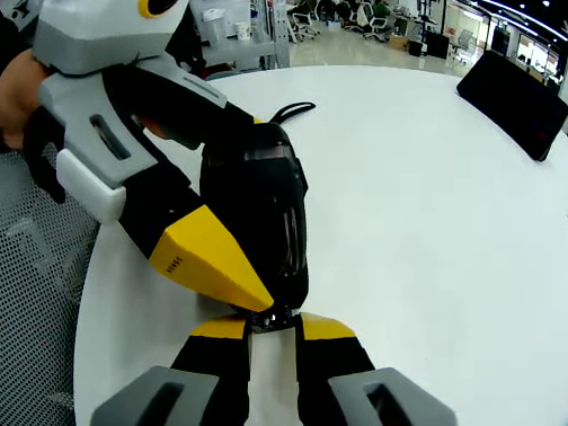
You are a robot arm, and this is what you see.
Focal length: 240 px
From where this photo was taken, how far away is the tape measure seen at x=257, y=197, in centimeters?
9.2 cm
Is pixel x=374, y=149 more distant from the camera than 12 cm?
yes
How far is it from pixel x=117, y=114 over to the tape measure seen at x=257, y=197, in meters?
0.068 m
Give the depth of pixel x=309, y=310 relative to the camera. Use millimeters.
135 mm
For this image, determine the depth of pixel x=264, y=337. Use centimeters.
12.6 cm
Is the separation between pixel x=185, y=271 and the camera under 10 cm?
yes
